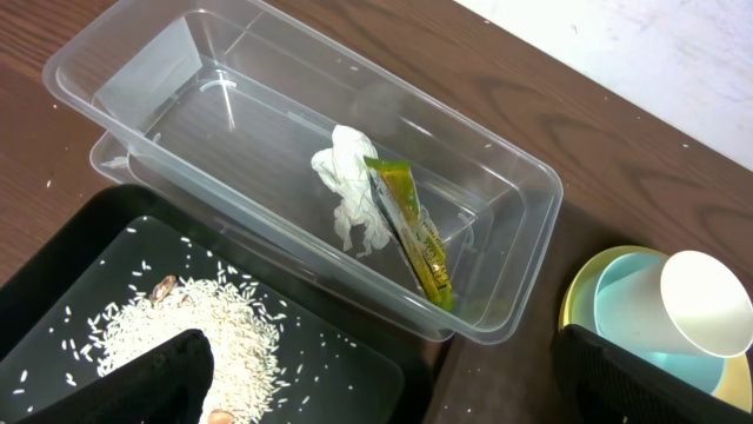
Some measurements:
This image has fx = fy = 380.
Determine how far the end effector tips are from the tissue @ (338, 165). I need it in inches. Roughly is fine.
Answer: 9 inches
Determine how far the end effector tips are from the yellow plate @ (733, 392). I need it in inches. Roughly is fine.
Answer: 16 inches
Determine how far the end effector tips are from the cup @ (675, 307). I need it in inches. Roughly is fine.
Answer: 11 inches
